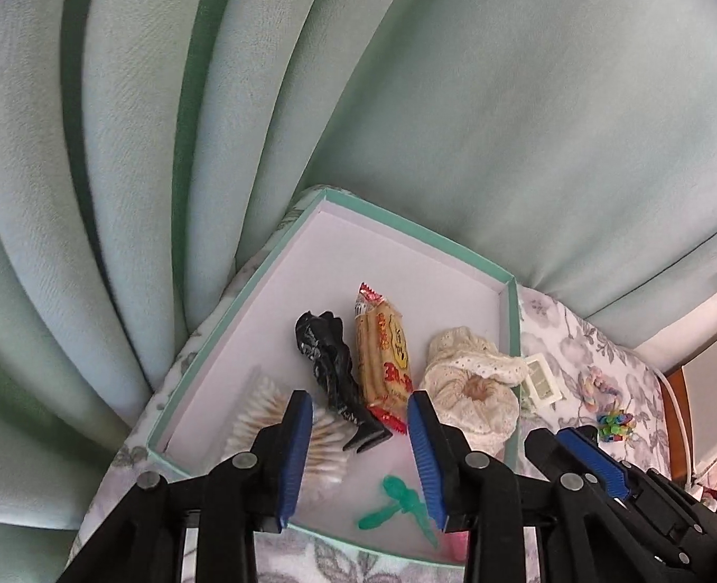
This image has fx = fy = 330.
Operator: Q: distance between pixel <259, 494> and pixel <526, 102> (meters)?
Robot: My estimate is 0.329 meters.
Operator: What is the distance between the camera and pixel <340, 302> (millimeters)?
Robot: Depth: 287 millimeters.
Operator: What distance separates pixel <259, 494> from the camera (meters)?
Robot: It's about 0.064 meters away.
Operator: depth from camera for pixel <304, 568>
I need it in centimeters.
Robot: 15.6 centimeters or so.
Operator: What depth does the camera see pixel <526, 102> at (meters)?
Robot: Roughly 0.231 meters.
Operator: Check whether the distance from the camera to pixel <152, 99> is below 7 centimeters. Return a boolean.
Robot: false
